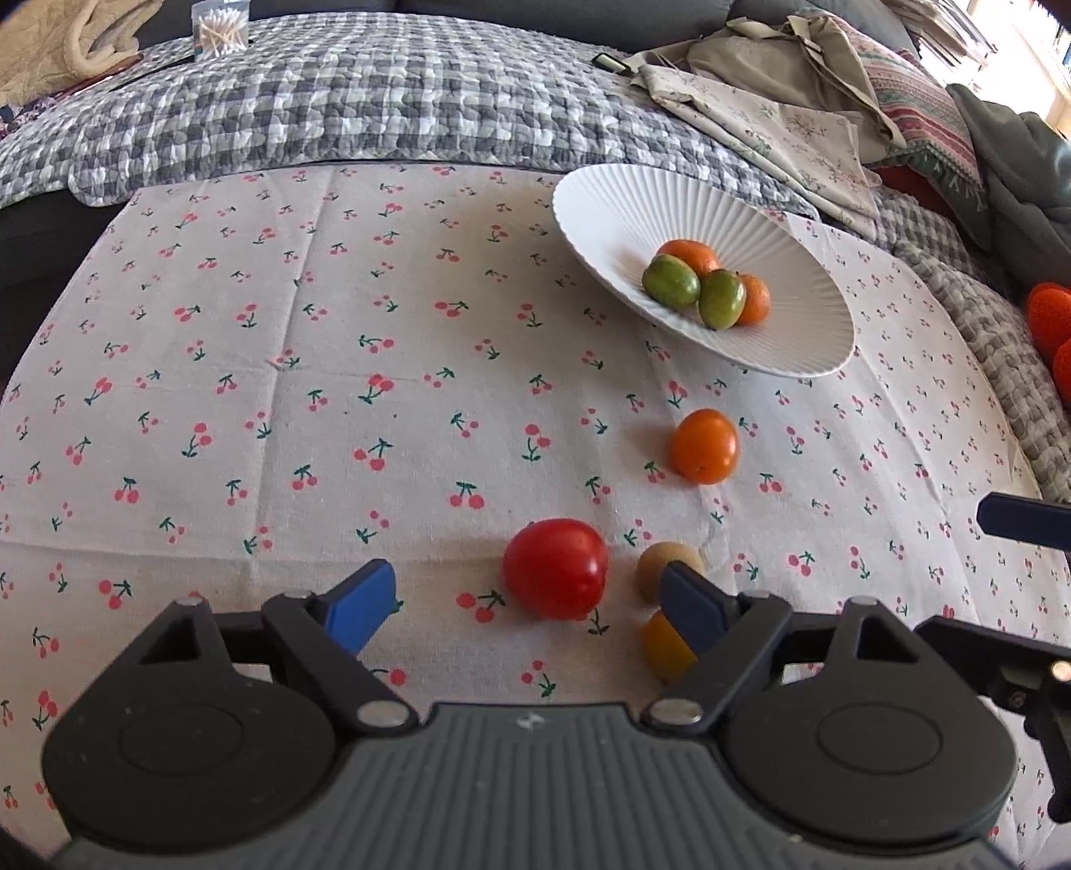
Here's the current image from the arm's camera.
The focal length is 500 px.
I want to know how far the white ribbed plate at (590, 201) is from the yellow-orange tomato at (663, 646). In inches, please. Roughly is fine. Say it as you would aloud.
eleven inches
Depth check: which is nearer the camera, the white ribbed plate or the red tomato at (556, 567)?
the red tomato
What's the camera's distance to the orange tomato at (705, 447) (inches)? Roughly is fine. Say it as you would aloud.
eight inches
Could you tell me how far apart the orange tomato at (705, 447) and the red tomato at (556, 567) really are (inches)? Roughly is fine. Say it as you would aloud.
four inches
